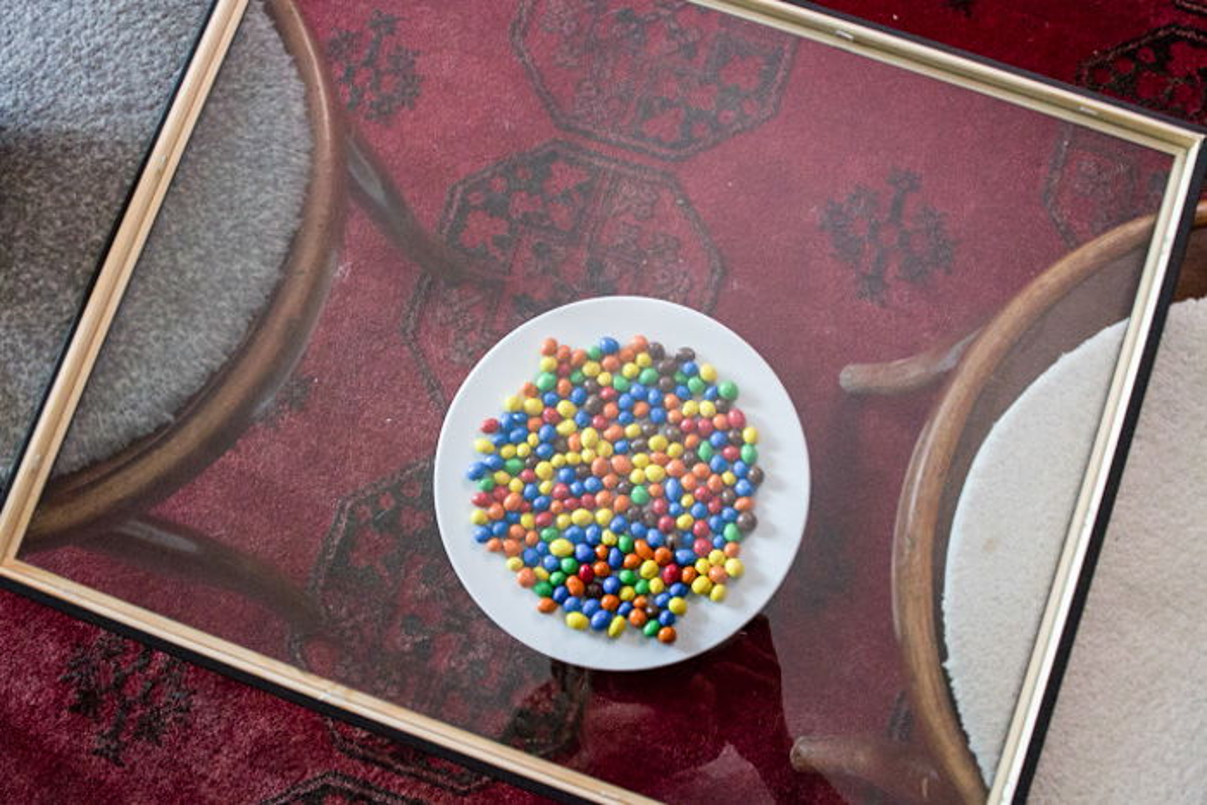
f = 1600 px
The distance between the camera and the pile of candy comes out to one hundred twenty-two centimetres.
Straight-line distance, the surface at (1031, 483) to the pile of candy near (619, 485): thirty-one centimetres.
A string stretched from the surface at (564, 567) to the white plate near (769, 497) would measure sixteen centimetres.
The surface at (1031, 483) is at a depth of one hundred twenty-one centimetres.
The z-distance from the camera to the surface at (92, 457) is one hundred twenty-five centimetres.
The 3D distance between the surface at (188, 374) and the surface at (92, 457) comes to ten centimetres.
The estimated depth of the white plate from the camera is one hundred twenty-one centimetres.
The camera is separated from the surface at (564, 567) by one hundred twenty-one centimetres.
